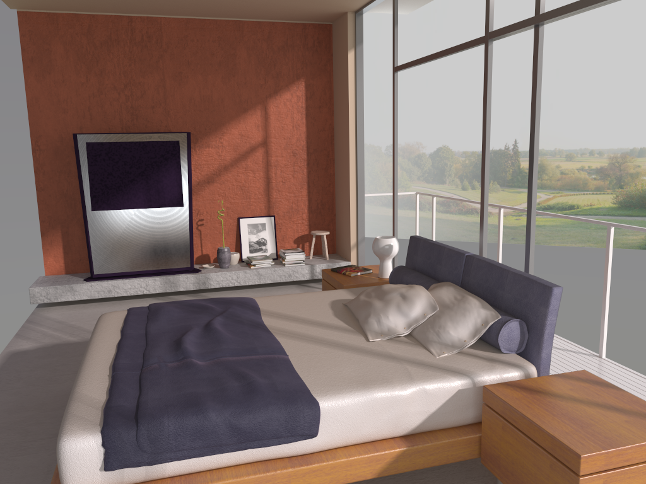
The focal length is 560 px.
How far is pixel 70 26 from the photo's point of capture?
19.9 ft

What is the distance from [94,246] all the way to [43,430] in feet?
9.79

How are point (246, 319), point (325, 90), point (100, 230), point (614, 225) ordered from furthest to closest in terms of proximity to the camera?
1. point (325, 90)
2. point (100, 230)
3. point (614, 225)
4. point (246, 319)

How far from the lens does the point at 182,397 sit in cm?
243

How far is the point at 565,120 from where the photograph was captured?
2088 cm

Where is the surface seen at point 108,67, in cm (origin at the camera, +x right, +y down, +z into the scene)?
(-240, -195, 624)

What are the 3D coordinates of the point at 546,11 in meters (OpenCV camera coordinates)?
(8.21, -8.49, 20.54)

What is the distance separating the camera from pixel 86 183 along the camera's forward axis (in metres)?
5.97

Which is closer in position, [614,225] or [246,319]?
[246,319]

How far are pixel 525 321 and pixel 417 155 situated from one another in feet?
68.4

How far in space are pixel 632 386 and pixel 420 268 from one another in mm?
1578

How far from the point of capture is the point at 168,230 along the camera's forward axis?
625 cm

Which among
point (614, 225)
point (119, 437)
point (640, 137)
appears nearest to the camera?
point (119, 437)

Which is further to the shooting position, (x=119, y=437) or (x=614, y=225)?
(x=614, y=225)

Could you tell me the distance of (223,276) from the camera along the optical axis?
6.39 metres

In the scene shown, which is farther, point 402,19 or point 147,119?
point 402,19

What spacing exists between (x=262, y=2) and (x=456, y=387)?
4.70 metres

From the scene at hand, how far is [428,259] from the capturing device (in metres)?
4.07

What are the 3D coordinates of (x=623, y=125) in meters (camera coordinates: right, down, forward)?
(10.83, -4.19, 20.16)

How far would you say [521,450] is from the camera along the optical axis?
231 cm

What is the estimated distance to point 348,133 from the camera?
6.57 m

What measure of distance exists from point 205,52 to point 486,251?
4155mm

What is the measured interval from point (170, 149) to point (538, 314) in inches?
179
